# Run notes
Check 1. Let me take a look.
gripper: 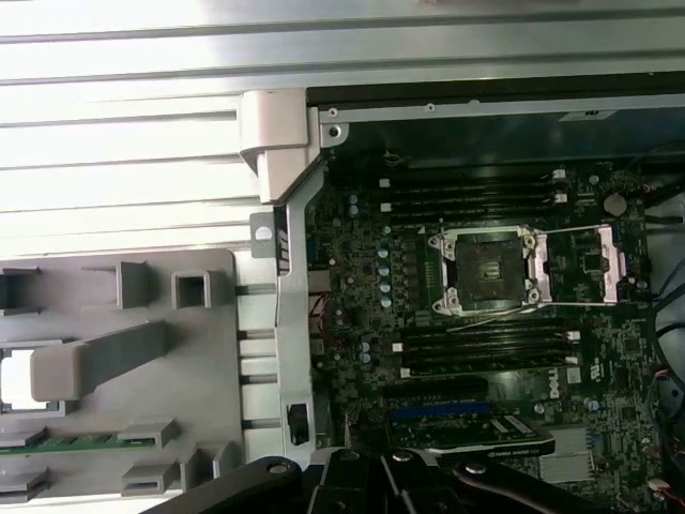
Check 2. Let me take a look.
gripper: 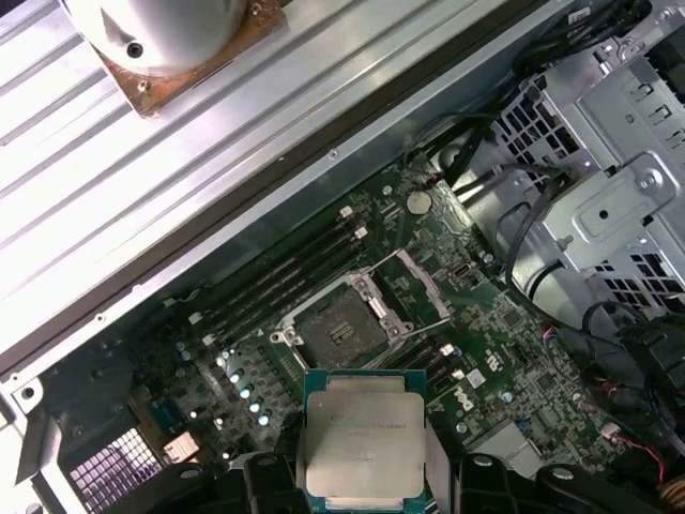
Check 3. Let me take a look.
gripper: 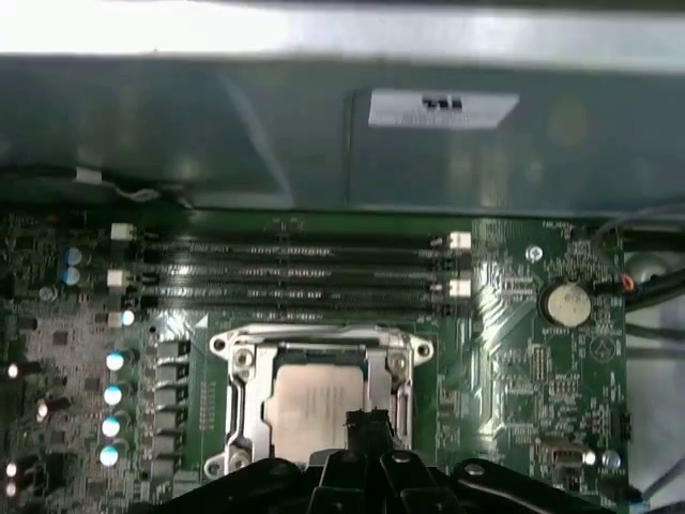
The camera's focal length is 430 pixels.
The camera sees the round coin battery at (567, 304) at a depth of 0.193 metres.
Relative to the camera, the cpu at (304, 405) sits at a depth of 0.187 metres.
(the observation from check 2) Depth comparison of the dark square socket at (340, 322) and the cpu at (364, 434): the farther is the dark square socket.
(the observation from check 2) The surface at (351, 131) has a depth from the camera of 0.205 metres.
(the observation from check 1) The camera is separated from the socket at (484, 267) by 0.362 metres.
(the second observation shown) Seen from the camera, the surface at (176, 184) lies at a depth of 0.380 metres.
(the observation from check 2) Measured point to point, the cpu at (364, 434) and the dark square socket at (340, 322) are 0.198 metres apart.
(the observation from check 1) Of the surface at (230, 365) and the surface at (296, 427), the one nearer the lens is the surface at (296, 427).
